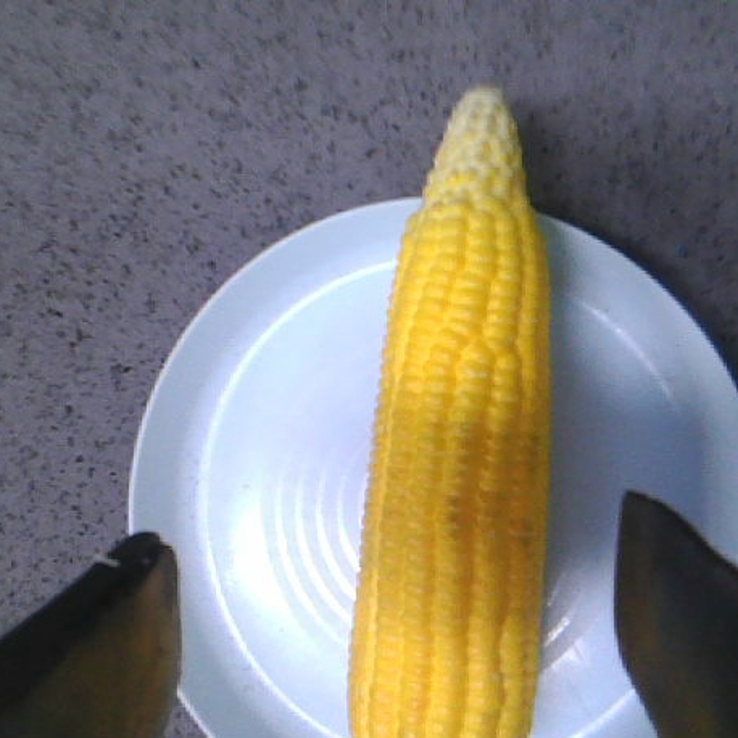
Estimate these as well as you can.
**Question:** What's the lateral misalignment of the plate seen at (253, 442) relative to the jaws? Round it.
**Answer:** 0.05 m to the left

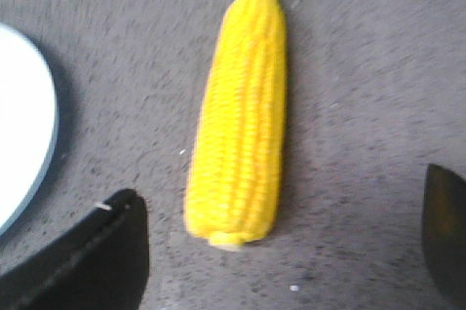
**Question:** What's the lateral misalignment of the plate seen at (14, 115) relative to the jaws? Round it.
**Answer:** 0.19 m to the left

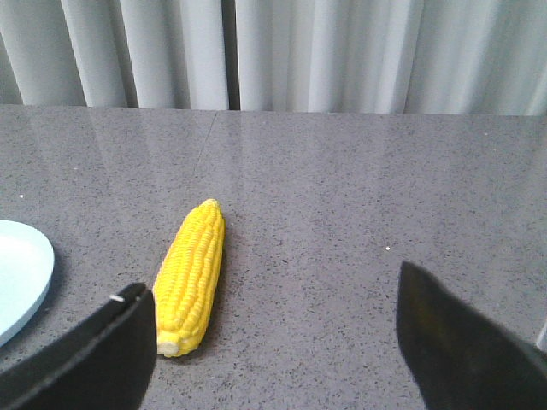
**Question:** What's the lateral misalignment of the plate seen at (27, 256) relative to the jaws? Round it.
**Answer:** 0.24 m to the left

